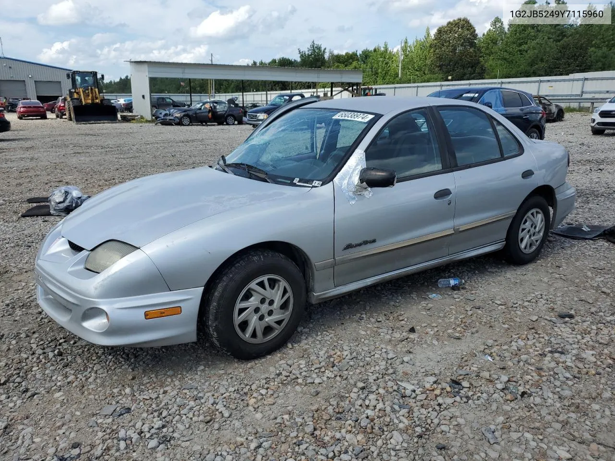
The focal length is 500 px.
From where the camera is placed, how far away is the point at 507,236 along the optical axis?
4.64m

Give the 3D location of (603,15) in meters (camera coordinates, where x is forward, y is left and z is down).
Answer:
(62.09, -36.42, -26.46)

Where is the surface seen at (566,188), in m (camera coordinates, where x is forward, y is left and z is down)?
(5.11, -2.62, -0.43)

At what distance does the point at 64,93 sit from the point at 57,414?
72214mm

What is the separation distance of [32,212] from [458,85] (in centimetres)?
4015

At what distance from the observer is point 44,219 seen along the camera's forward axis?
6.57 m

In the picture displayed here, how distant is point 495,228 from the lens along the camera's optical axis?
4.45 m

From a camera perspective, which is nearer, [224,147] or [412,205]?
[412,205]

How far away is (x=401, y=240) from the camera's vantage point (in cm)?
376

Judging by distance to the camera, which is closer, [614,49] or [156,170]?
[156,170]

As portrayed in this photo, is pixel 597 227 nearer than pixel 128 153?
Yes

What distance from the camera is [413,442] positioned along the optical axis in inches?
99.1

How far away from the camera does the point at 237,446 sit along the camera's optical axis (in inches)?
98.2

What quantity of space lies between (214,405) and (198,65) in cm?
3546

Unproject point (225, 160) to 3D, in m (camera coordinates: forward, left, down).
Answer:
(4.23, 0.68, -0.58)

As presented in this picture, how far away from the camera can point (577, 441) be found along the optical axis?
2.50 meters

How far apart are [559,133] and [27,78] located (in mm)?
63650

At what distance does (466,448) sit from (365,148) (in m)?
2.05

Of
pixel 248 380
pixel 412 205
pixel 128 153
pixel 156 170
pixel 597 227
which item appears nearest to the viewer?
pixel 248 380

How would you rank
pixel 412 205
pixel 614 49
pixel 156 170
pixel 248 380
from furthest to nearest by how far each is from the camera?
pixel 614 49
pixel 156 170
pixel 412 205
pixel 248 380

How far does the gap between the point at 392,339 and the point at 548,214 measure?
2410 millimetres

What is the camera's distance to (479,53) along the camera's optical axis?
260 feet

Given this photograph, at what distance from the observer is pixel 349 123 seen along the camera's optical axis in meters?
3.90
